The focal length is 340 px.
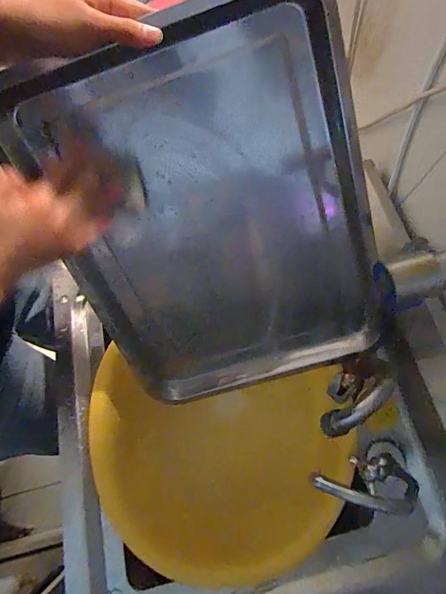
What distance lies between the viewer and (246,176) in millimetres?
354

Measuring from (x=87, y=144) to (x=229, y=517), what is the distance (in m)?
0.476

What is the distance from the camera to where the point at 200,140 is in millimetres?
332

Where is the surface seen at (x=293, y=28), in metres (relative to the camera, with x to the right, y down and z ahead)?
(0.063, -0.243, 0.269)

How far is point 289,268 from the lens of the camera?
42.4cm

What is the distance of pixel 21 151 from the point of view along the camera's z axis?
319 mm

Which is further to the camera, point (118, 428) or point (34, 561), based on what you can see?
point (34, 561)

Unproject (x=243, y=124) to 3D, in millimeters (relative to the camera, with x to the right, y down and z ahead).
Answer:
(21, -180, 324)

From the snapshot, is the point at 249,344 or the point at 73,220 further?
the point at 249,344

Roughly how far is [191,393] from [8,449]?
0.363 metres

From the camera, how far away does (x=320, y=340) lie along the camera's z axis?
0.458 metres

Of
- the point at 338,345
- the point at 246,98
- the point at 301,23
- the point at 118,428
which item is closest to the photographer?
the point at 301,23

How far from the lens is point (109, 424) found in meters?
0.495

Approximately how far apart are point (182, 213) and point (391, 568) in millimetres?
473

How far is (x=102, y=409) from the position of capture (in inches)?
19.59

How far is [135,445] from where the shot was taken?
0.498 m

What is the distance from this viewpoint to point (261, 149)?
338mm

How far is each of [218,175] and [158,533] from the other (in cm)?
43.4

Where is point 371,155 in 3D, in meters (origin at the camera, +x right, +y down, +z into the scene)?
(0.205, -0.197, 0.433)

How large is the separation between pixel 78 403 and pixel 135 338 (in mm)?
133

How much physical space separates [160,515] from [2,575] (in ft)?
3.141

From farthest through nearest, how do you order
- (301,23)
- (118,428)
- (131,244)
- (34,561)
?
1. (34,561)
2. (118,428)
3. (131,244)
4. (301,23)
